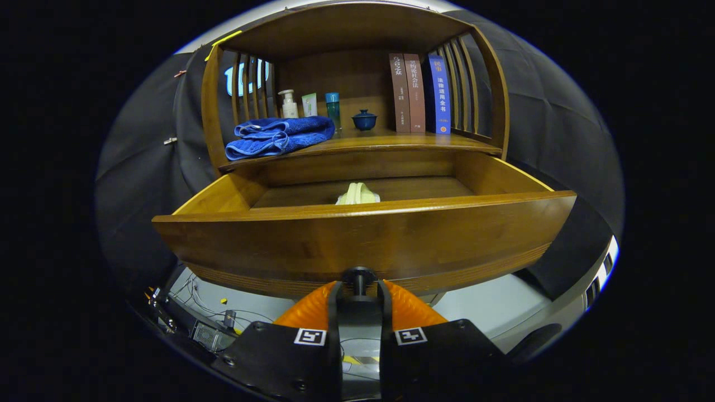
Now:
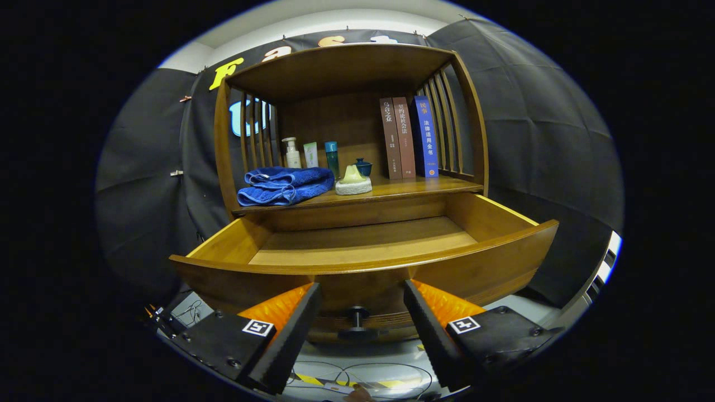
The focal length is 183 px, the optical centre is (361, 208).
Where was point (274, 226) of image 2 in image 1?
[268, 182]
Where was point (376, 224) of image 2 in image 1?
[379, 180]
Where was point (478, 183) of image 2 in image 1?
[495, 146]
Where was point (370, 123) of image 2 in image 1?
[377, 77]
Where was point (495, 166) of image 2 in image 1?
[506, 136]
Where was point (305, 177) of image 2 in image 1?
[301, 124]
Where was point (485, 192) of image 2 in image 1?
[503, 155]
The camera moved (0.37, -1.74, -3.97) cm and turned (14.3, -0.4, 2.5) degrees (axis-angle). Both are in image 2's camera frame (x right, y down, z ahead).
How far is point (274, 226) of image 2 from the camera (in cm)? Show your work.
In image 1: (268, 182)
Lens distortion: too large to triangulate
Depth ≈ 44.0 cm
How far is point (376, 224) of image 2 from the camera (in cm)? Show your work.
In image 1: (379, 180)
Lens distortion: small
Corrected for the turn = (379, 180) rotated by (-14.3, 0.4, -2.5) degrees = (380, 225)
Parallax in x = 380 - 376 = 4 px, too small to triangulate
Depth ≈ 44.5 cm
